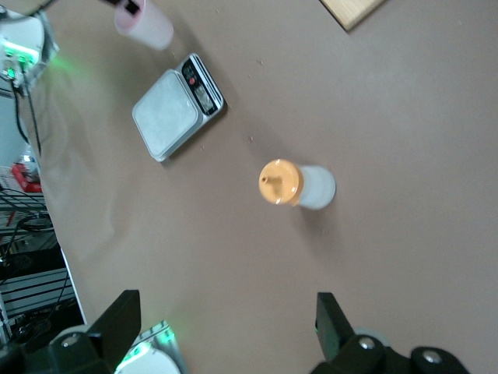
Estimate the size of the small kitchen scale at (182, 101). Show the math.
Physical size ≈ 19.7 cm
Opposite edges: (142, 135), (210, 75)
Apparent size = √((210 - 142)² + (135 - 75)²) = 91 px
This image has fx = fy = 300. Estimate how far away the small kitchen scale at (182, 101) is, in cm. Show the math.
Distance = focal length × physical size / apparent size = 300 × 19.7 / 91 = 64.9 cm
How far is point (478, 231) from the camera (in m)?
0.402
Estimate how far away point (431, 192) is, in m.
0.430
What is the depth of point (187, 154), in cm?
64.1
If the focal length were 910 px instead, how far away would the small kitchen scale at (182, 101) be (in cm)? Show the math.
Distance = focal length × physical size / apparent size = 910 × 19.7 / 91 = 197.0 cm
